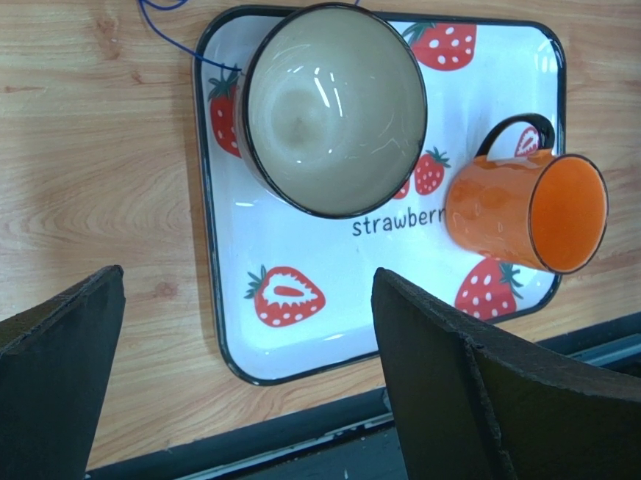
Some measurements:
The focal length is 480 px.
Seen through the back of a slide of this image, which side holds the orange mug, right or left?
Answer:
Left
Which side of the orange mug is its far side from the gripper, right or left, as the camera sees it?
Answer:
Right
